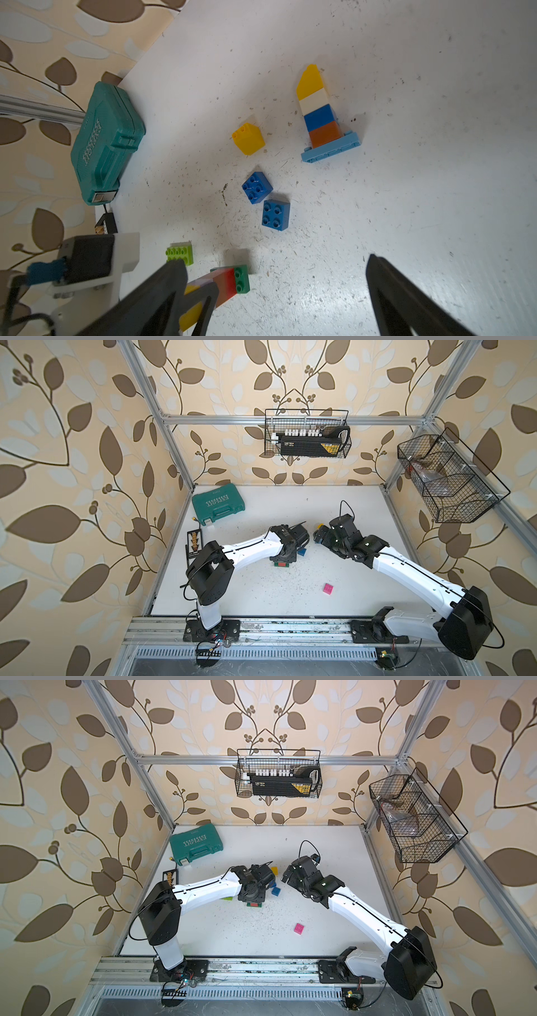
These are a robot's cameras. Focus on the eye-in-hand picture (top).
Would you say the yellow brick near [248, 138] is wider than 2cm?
Yes
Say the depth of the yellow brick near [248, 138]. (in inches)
Around 10.6in.
